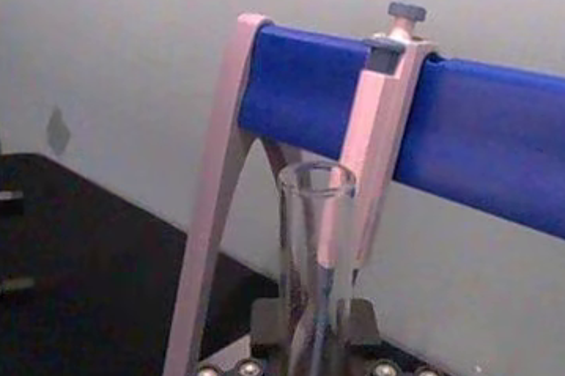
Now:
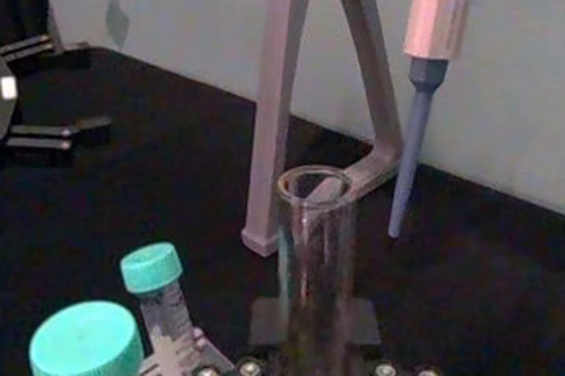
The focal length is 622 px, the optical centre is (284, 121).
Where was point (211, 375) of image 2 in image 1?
on the gripper
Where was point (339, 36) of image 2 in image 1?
[271, 186]
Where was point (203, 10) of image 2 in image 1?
[144, 138]
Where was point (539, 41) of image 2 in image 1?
[452, 223]
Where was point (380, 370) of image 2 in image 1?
on the gripper
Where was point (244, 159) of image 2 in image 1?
[169, 302]
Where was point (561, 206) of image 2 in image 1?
out of view
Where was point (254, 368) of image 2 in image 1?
on the gripper
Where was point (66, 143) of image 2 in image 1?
out of view
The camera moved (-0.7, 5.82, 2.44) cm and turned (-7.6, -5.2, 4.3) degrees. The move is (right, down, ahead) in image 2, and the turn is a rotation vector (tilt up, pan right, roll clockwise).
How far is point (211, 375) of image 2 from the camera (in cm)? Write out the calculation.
Same point in image 1: it moves with the camera, so can't triangulate
Estimated depth: about 13.3 cm
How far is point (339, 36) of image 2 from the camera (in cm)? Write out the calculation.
Same point in image 1: (271, 186)
Lens distortion: small
Corrected for the turn = (271, 186) rotated by (7.6, 5.2, -4.3) degrees = (329, 102)
Disparity in y = 102 - 36 = 66 px
Pixels from centre = 102 - 121 = -19 px
Depth = (focal length * move down - pixels from centre * move ahead) / disparity = (622 * 5.82 - (-19) * 2.44) / 66 = (3620.04 - (-46.36)) / 66 = 3666.4 / 66 = 55.6 cm
